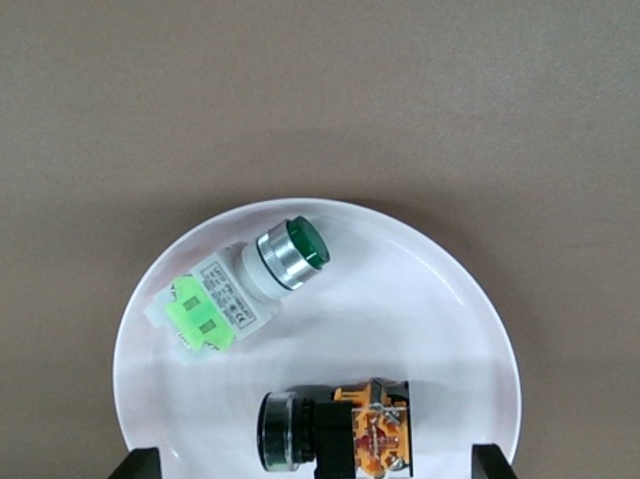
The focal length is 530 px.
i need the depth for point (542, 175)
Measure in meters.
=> Approximately 0.216m.
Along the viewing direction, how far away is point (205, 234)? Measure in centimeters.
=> Approximately 22.9cm.
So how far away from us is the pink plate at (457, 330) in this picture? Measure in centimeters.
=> Approximately 22.9cm.
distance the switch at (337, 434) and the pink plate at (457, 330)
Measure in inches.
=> Approximately 2.7in.
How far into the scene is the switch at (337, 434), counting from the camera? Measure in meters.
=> Approximately 0.219m.
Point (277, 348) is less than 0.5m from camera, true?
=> Yes.
